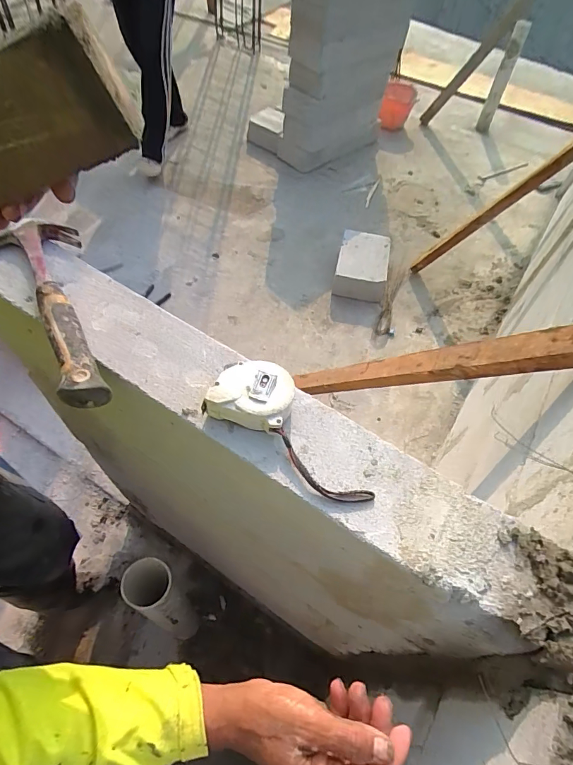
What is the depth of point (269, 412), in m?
0.351
